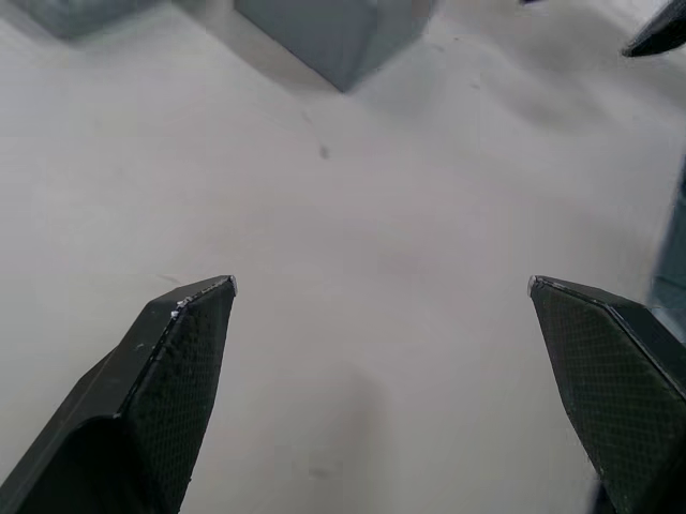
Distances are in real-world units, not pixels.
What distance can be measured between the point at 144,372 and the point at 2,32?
16.1 cm

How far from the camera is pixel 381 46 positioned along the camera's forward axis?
0.630ft

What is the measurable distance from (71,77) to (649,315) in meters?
0.18

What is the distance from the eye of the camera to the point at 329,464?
0.11 metres

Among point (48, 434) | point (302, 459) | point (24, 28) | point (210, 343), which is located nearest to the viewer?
point (48, 434)

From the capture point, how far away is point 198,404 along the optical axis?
7.4 cm

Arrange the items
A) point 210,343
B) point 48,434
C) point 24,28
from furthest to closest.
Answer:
1. point 24,28
2. point 210,343
3. point 48,434

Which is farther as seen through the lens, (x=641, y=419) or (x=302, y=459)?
(x=302, y=459)

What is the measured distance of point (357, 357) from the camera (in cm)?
12.9

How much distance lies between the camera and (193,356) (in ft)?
0.24

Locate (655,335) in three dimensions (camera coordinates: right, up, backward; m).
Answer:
(0.048, -0.012, -0.065)

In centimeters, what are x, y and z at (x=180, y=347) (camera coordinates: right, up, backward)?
(-2.7, -1.5, -6.9)

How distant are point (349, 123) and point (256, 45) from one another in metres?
0.06

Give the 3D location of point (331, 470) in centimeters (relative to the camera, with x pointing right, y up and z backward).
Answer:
(-0.3, -5.5, -10.8)

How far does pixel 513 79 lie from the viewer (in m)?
0.23

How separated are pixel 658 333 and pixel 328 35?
16.9cm

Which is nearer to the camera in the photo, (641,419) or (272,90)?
(641,419)

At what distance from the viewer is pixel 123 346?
0.207 feet

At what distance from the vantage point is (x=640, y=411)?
0.204 feet

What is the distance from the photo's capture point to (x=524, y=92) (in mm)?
233

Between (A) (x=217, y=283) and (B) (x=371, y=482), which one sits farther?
(B) (x=371, y=482)

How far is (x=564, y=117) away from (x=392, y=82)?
0.349 feet

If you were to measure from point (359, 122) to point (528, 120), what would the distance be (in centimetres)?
10.0
